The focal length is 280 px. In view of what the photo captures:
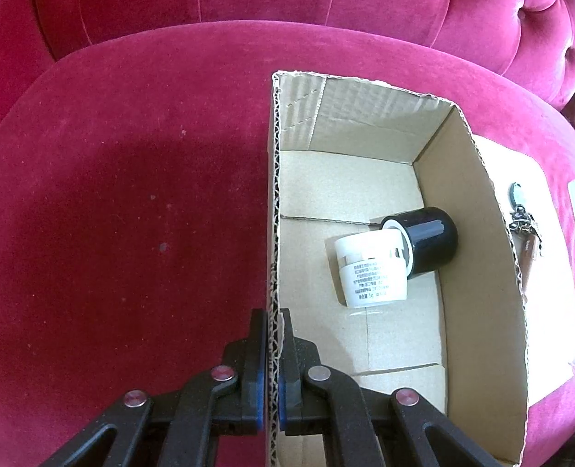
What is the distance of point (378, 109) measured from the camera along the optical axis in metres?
0.153

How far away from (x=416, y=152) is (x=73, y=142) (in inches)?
11.19

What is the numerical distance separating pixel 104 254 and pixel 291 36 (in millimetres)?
301

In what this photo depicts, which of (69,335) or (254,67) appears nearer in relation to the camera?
(69,335)

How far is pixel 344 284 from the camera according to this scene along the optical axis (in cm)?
14.2

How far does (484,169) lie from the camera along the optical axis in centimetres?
12.4

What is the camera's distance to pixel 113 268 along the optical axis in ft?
0.501

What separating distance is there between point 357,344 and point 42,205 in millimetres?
251

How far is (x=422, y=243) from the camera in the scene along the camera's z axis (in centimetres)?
13.6

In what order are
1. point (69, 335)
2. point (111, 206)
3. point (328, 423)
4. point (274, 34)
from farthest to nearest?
point (274, 34) → point (111, 206) → point (69, 335) → point (328, 423)

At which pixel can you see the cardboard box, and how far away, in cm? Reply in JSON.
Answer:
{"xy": [478, 248], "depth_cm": 13.0}

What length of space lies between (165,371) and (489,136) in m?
0.361

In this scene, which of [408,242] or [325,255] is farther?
[325,255]

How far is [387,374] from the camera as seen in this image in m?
0.139

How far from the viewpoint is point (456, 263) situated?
0.149m

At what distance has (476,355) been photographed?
120 mm

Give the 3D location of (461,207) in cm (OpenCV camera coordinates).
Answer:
(10.4, -1.6, 14.5)

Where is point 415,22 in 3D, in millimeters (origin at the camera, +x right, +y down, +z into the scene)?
(198, -317, 306)
